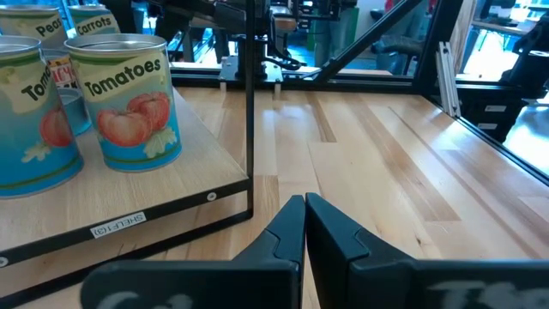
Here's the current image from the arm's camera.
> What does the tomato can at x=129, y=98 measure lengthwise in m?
0.112 m
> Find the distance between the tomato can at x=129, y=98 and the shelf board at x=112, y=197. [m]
0.075 m
